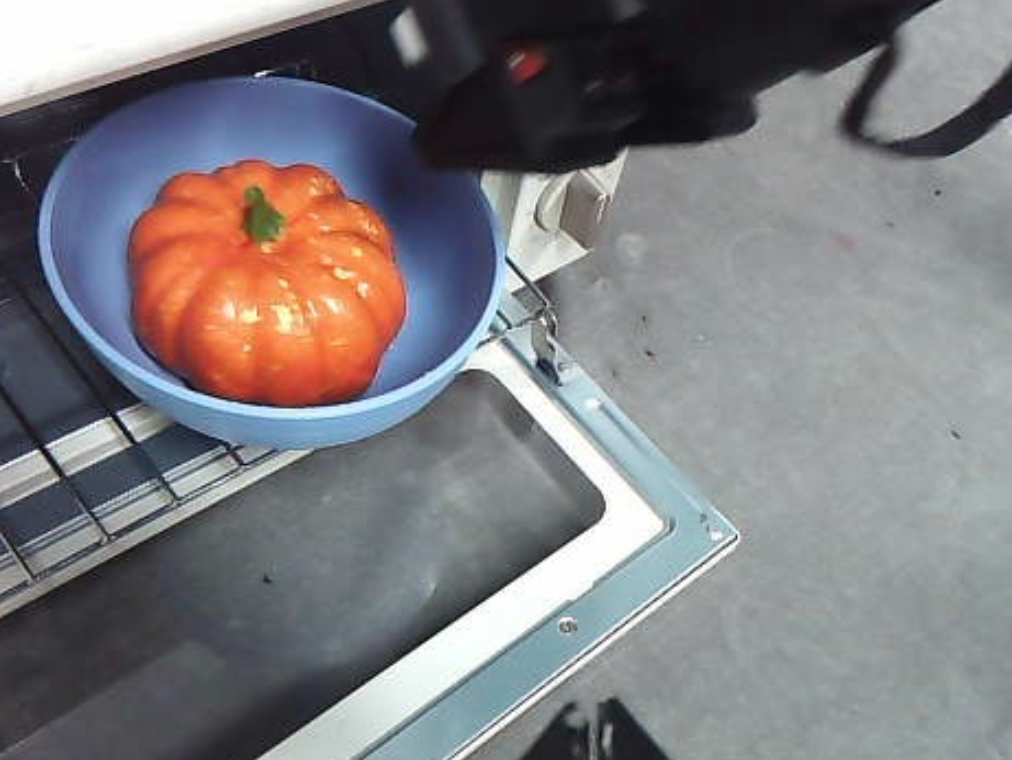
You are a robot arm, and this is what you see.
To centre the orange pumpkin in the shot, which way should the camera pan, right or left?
left
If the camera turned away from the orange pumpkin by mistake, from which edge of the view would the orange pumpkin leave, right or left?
left
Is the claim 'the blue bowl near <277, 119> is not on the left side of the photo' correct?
no
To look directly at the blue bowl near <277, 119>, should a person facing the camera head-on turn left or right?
right
